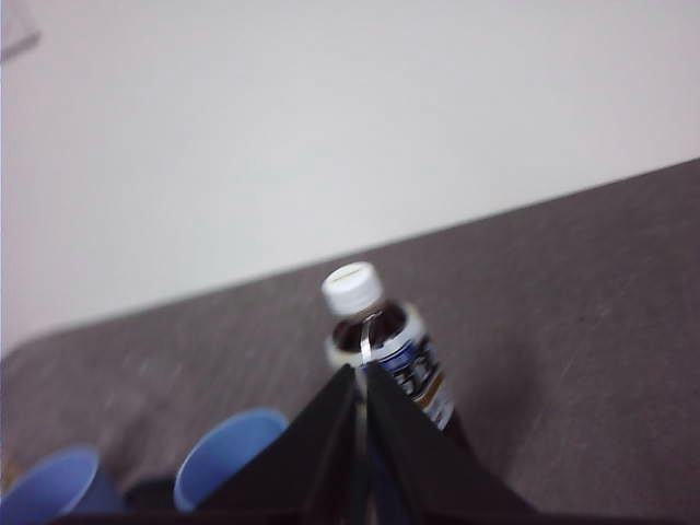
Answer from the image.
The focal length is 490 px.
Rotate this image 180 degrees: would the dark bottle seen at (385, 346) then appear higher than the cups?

no

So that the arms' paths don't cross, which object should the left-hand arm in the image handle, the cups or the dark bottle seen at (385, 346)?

the cups

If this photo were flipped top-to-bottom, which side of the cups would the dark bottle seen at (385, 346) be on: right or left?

right

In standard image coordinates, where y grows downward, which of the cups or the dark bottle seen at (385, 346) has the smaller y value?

the dark bottle

